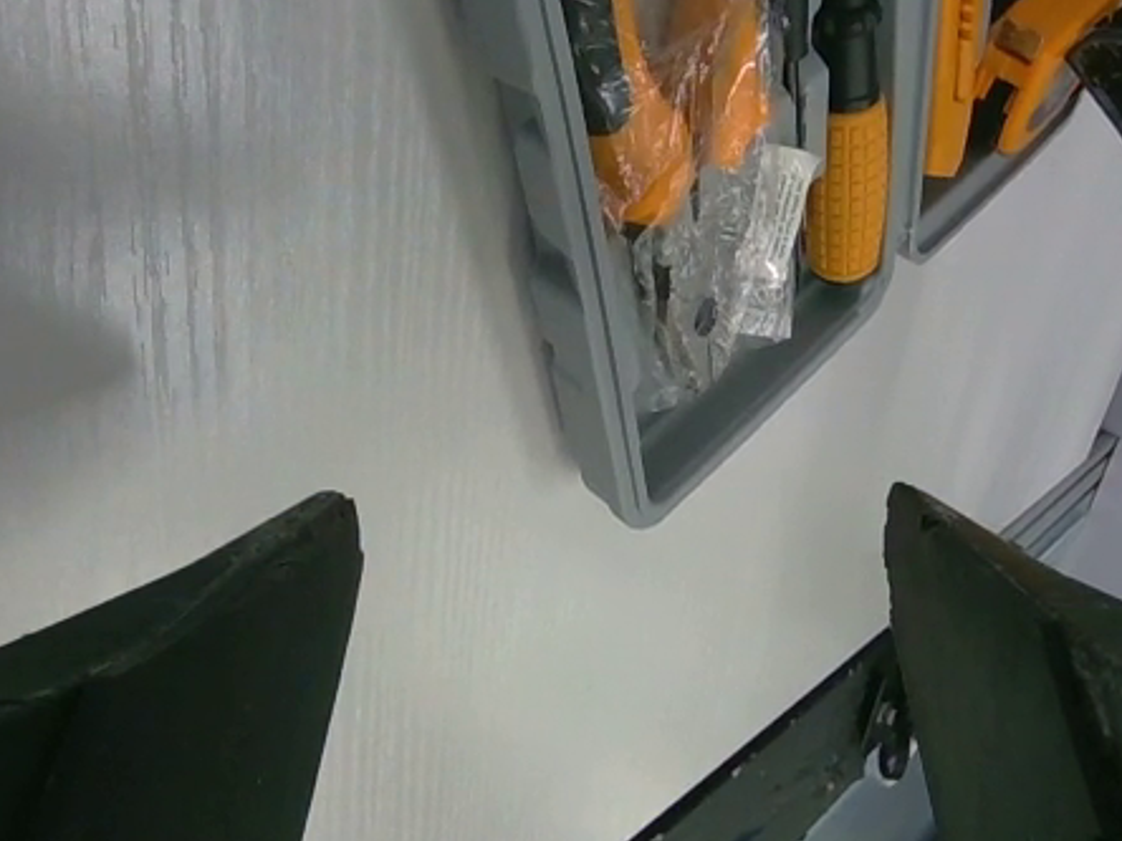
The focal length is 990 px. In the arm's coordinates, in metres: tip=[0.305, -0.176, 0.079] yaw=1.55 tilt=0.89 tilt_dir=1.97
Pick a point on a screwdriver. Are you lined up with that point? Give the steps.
Screwdriver: at (847, 195)
Where the gripper would land if it went straight down: (363, 373)
Error right in the image ≈ 0.133 m
Error up in the image ≈ 0.004 m
Image right, in the arm's axes = (cos(yaw), sin(yaw)) = (cos(1.55), sin(1.55)) = (0.021, 1.000)
Image up, in the arm's axes = (-sin(yaw), cos(yaw)) = (-1.000, 0.021)
Move = error right · image right + error up · image up = 0.133 · (0.021, 1.000) + 0.004 · (-1.000, 0.021) = (-0.001, 0.133) m
Target = tip + move = (0.305, -0.176) + (-0.001, 0.133) = (0.304, -0.043) m
Distance to move = √((-0.001)² + 0.133²) = 0.133 m
Lined up (within 0.02 m)? 0.133 ≥ 0.02, so no
